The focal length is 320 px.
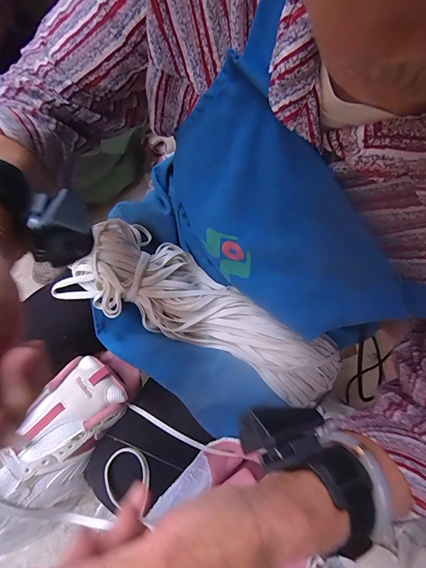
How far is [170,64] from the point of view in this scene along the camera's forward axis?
237mm

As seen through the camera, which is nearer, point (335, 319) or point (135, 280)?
point (335, 319)

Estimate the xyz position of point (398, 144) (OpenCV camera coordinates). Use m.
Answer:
(0.104, -0.078, 0.178)

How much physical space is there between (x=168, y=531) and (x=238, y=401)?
22.3cm

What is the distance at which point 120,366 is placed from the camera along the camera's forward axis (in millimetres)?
416

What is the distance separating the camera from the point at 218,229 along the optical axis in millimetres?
325

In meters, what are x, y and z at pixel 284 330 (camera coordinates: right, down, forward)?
(0.085, 0.056, 0.382)

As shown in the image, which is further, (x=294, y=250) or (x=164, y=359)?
(x=164, y=359)

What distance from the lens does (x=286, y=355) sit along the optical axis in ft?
1.266

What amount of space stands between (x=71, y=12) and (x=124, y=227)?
21.0 cm

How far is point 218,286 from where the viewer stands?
0.414 meters

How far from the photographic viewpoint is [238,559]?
15.0 cm

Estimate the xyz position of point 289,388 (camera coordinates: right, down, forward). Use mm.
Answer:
(94, 129, 395)

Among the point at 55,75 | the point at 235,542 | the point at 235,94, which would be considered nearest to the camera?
the point at 235,542

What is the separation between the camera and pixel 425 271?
9.10 inches

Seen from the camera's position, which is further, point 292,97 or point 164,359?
point 164,359

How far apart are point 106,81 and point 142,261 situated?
18.7cm

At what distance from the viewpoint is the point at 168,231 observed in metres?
0.435

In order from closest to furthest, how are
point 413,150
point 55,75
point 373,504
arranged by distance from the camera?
1. point 413,150
2. point 373,504
3. point 55,75

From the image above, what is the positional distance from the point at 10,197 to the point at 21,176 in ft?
0.070

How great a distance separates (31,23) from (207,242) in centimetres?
58.8

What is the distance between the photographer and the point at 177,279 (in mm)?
404

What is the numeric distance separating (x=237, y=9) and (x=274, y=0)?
0.091ft
